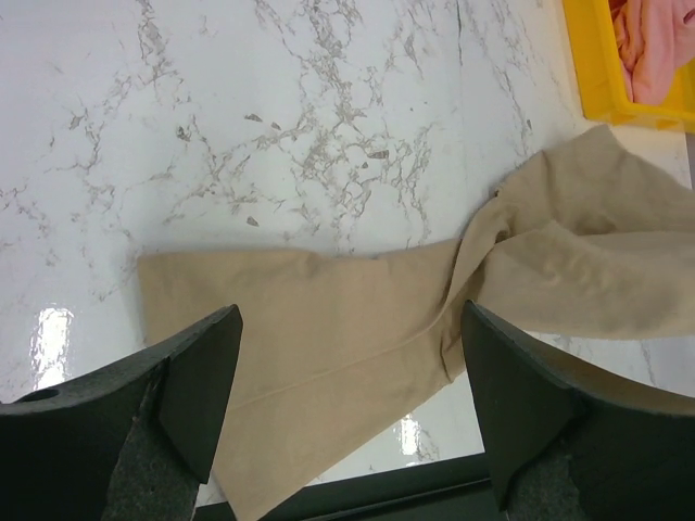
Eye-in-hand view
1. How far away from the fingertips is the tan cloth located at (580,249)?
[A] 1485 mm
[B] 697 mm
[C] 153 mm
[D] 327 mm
[D] 327 mm
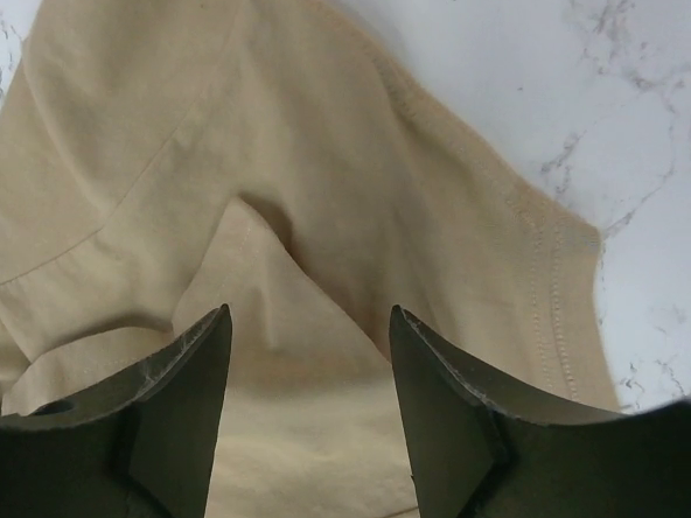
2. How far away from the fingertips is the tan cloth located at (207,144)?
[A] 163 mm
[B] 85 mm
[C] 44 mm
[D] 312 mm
[B] 85 mm
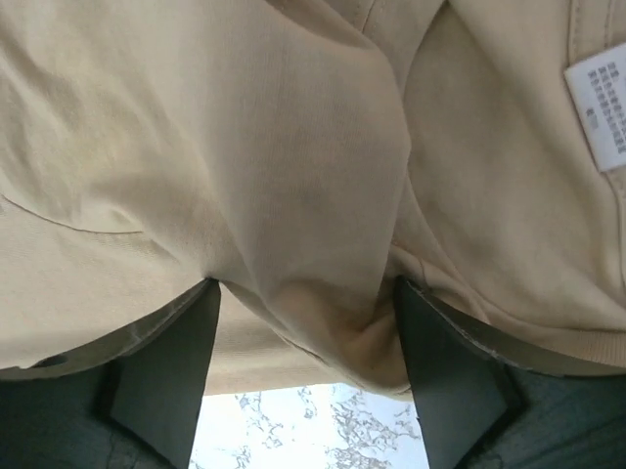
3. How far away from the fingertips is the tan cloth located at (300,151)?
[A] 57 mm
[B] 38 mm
[A] 57 mm
